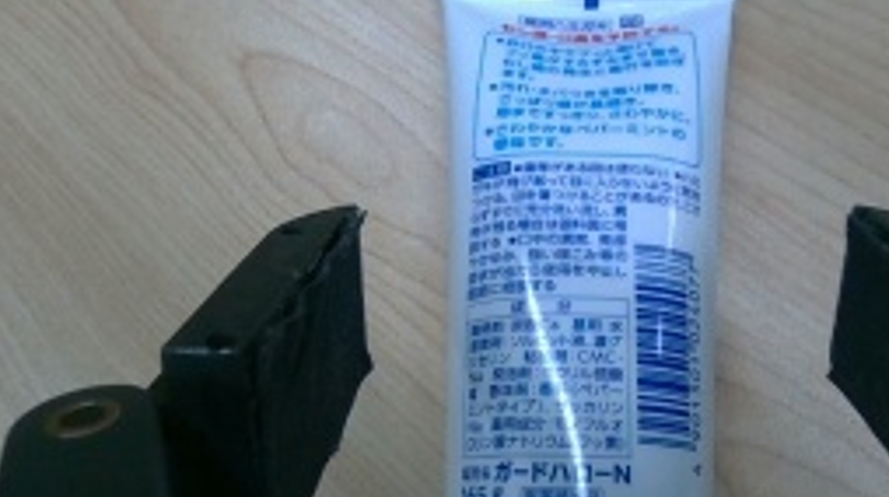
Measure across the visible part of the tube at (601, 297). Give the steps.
Real size ≈ 4.2 cm
Edges: (453, 297), (708, 297)
Apparent size = 708 - 453 = 255 px
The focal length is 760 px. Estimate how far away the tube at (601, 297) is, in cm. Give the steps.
Distance from the camera = focal length · real size / apparent size = 760 · 4.2 / 255 = 12.5 cm
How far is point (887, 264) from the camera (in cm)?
8.6
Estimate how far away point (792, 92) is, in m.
0.159
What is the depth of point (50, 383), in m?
0.150
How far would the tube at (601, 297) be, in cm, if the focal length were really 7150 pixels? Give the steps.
Distance from the camera = focal length · real size / apparent size = 7150 · 4.2 / 255 = 117.8 cm
